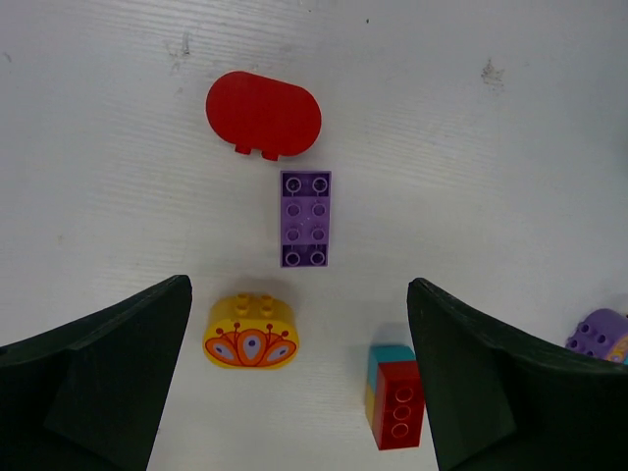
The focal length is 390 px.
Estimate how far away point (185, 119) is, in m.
0.231
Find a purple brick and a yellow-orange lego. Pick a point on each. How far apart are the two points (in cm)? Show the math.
Purple brick: pixel (306, 190), depth ≈ 23.9 cm
Yellow-orange lego: pixel (251, 333), depth ≈ 24.7 cm
Offset across the image ≈ 9.7 cm
Depth offset = 24.7 − 23.9 = 0.8 cm
Distance = √(offset across the image² + depth offset²) = √(9.7² + 0.8²) = 9.7 cm
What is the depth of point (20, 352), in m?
0.075
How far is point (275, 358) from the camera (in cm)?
25.5
